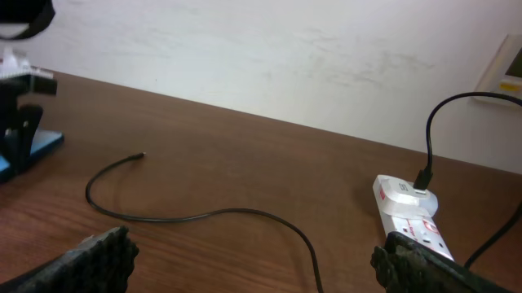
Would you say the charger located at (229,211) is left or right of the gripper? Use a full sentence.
The lateral correction needed for the charger located at (229,211) is to the left.
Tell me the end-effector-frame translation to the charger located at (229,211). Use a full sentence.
Using the gripper's own axes, the move from the fingertips to the charger located at (229,211) is 3.9 cm left, 14.9 cm down and 20.6 cm forward.
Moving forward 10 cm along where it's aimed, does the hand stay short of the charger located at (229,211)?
yes
